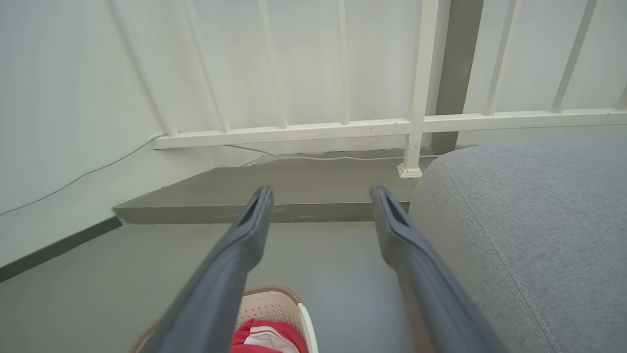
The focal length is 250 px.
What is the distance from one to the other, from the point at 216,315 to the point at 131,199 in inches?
40.65

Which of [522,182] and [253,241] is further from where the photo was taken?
[522,182]

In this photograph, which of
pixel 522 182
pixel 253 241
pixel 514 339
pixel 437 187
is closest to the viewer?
pixel 253 241

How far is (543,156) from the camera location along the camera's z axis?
337 millimetres

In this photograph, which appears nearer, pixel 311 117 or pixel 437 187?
pixel 437 187

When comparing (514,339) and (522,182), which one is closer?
(514,339)

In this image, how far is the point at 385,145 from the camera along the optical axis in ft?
3.30

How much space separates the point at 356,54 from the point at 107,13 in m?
0.76

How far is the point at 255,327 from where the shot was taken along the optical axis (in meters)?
0.44

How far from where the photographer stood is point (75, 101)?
67.8 cm

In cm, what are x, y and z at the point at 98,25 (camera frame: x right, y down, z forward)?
(-59.8, -42.1, 64.8)

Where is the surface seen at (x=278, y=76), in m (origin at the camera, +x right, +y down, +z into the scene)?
(-0.100, -0.285, 0.701)

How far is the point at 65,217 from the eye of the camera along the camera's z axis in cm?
76.8

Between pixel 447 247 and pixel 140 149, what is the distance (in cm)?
94.1

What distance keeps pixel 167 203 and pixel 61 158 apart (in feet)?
1.06

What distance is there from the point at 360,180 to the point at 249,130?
1.322 ft

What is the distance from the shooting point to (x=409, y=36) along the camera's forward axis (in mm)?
813

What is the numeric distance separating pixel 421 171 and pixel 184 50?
2.900 ft

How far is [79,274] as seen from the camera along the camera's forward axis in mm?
706

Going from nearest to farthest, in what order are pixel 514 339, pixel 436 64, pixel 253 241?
pixel 253 241, pixel 514 339, pixel 436 64

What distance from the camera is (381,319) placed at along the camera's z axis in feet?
1.69

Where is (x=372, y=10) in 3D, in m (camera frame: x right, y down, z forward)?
(0.193, -0.537, 0.784)

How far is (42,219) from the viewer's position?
73.1cm
